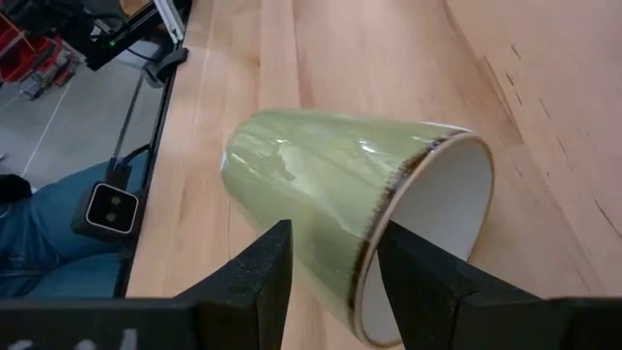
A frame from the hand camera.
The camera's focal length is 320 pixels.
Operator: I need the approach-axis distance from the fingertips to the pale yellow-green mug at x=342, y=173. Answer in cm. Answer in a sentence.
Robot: Measured along the approach axis, the fingertips are short of the pale yellow-green mug at x=342, y=173 by 0.5 centimetres.
